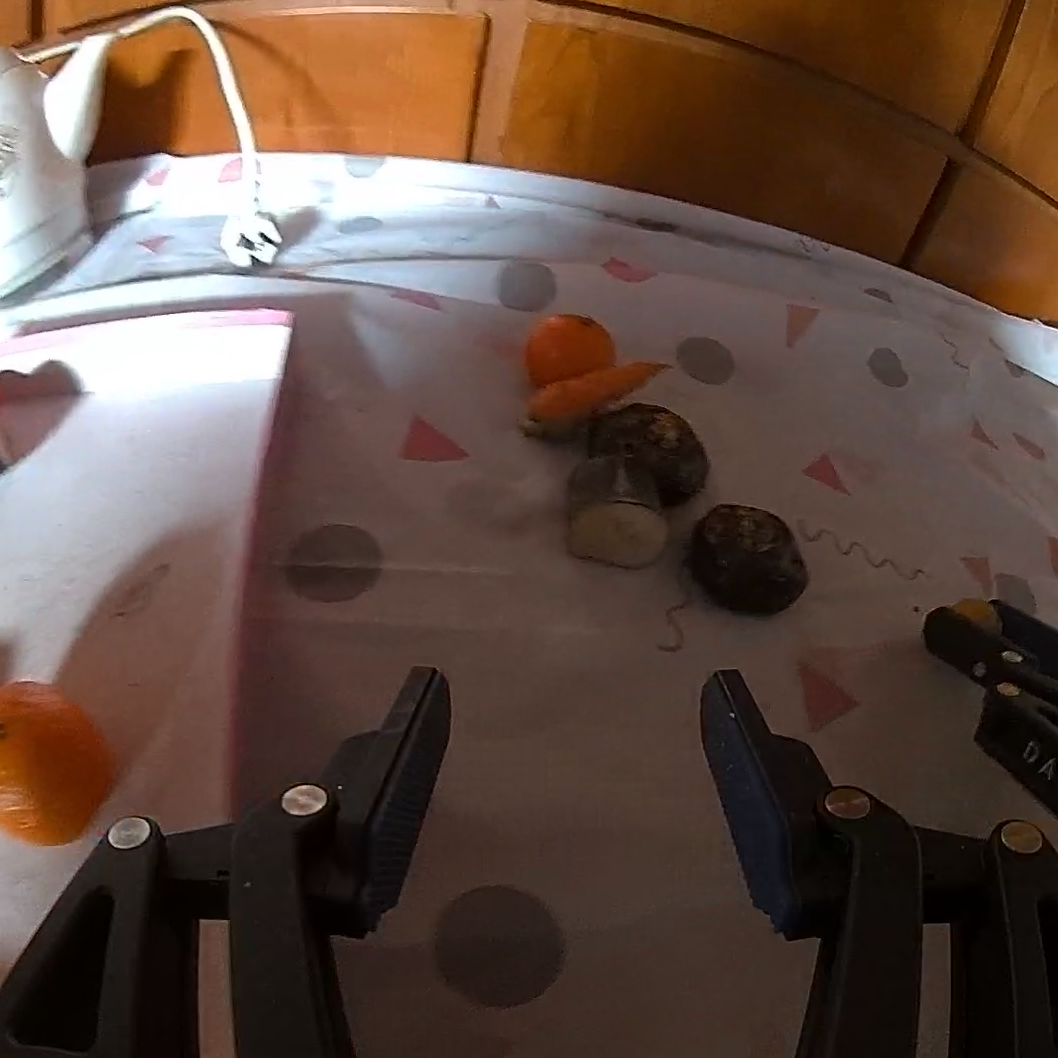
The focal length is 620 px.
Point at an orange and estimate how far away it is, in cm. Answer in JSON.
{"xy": [564, 347], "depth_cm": 24.3}
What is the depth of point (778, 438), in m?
0.282
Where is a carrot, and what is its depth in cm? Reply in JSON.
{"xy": [575, 397], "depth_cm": 23.1}
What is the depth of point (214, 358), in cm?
20.8
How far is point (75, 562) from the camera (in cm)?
14.9
